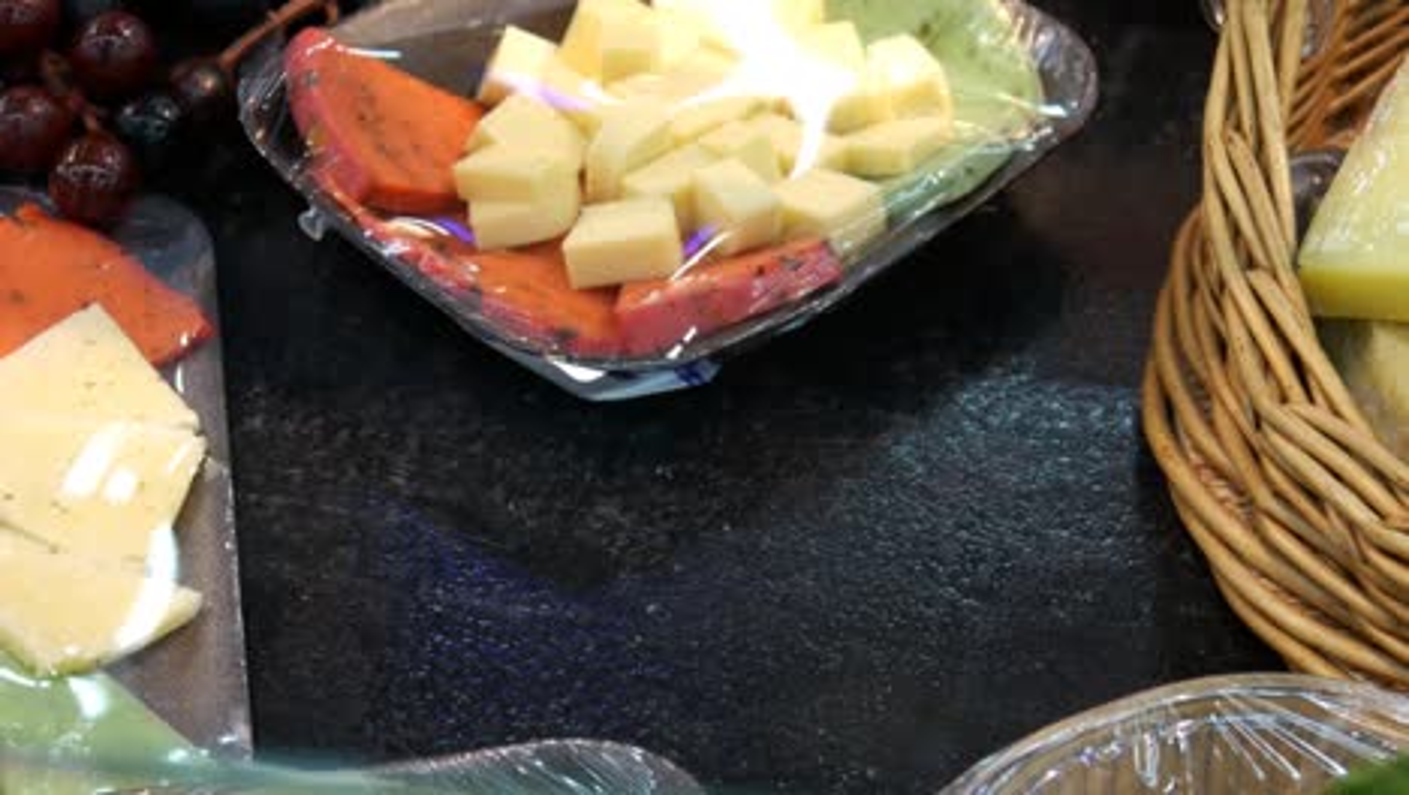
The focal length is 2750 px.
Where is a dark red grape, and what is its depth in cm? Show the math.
Location: (94, 179)
Opposite edges: (70, 215), (115, 140)
Size in the image = √((115 − 70)² + (215 − 140)²) = 87 px
Physical size ≈ 1.8 cm
Distance = focal length × physical size ÷ size in the image = 2750 × 1.8 ÷ 87 = 56.9 cm
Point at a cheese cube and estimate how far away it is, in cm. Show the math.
Location: (624, 242)
Opposite edges: (564, 257), (678, 230)
Size in the image = √((678 − 564)² + (257 − 230)²) = 117 px
Physical size ≈ 2.4 cm
Distance = focal length × physical size ÷ size in the image = 2750 × 2.4 ÷ 117 = 56.4 cm
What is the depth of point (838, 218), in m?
0.559
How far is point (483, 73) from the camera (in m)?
0.608
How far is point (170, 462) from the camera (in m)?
0.535
